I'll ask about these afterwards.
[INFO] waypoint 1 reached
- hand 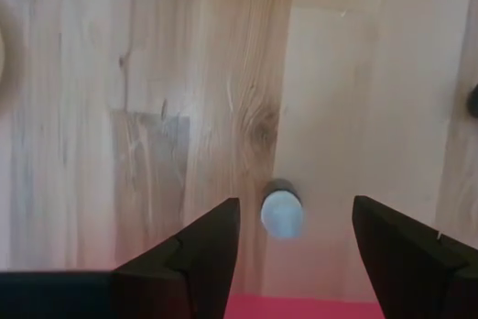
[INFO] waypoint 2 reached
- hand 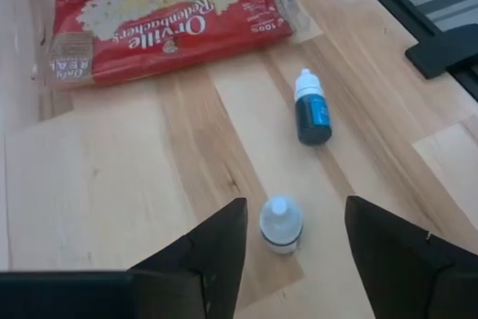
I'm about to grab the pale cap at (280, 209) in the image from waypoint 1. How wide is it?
0.02 m
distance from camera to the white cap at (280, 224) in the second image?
0.13 m
